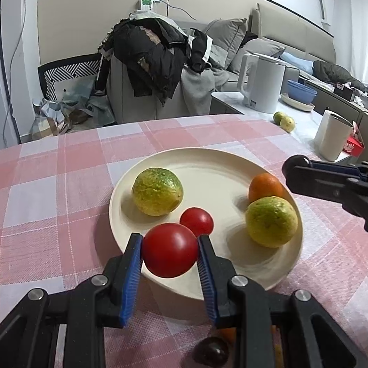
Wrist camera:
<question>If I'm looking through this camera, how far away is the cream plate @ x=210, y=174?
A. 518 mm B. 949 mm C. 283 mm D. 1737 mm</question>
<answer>C</answer>
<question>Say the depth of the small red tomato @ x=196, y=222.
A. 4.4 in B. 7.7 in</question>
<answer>B</answer>
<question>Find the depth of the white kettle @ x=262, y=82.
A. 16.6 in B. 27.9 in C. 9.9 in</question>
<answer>B</answer>
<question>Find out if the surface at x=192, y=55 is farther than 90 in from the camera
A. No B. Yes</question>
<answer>A</answer>
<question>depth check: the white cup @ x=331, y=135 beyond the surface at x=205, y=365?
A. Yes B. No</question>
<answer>A</answer>
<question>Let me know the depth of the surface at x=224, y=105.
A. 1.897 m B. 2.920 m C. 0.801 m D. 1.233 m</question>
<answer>C</answer>
